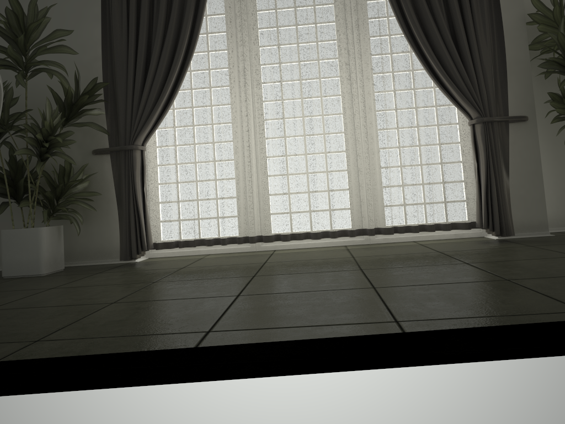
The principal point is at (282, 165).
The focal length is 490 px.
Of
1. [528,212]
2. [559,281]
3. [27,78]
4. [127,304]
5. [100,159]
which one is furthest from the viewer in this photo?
[100,159]

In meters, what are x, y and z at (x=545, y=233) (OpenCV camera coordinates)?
(2.11, 0.54, 3.91)

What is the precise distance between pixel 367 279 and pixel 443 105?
204 centimetres

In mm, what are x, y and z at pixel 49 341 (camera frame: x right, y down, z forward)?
(-775, 585, 1624)

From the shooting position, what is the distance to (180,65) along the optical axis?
3950mm

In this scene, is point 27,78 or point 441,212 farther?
point 441,212

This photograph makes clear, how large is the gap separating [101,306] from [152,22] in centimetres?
268

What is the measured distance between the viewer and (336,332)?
149cm

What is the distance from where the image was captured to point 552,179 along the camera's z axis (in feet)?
13.9

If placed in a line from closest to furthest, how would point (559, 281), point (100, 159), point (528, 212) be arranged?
1. point (559, 281)
2. point (528, 212)
3. point (100, 159)

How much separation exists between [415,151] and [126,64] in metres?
2.46

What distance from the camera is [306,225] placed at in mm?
4031

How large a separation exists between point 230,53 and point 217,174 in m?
1.03

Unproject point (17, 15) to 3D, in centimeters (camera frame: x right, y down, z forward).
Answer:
(-187, -106, 344)

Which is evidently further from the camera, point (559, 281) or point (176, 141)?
point (176, 141)

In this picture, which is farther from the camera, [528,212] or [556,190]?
[556,190]

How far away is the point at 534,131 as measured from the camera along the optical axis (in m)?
3.97

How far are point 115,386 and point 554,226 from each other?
3955mm

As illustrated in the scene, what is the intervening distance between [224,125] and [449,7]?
80.5 inches

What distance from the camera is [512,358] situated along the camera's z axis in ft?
4.73

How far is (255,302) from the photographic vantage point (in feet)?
6.66

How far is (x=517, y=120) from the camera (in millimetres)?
3977

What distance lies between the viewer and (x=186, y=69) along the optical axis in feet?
13.0
